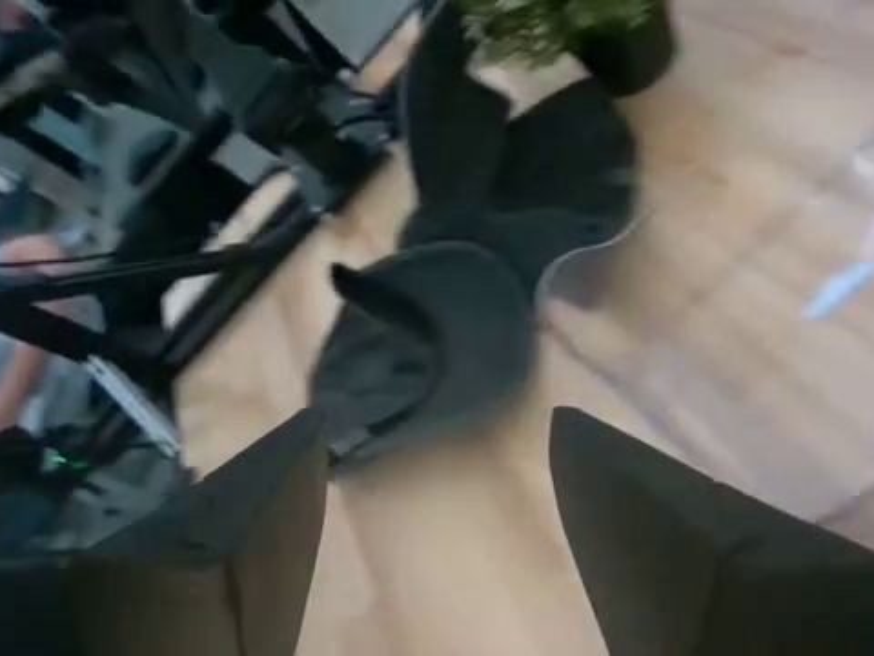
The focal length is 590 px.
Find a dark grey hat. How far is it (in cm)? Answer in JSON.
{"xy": [426, 352], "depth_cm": 47.7}
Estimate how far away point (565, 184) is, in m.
0.441
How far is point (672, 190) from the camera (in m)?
0.408
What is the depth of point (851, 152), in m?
0.341
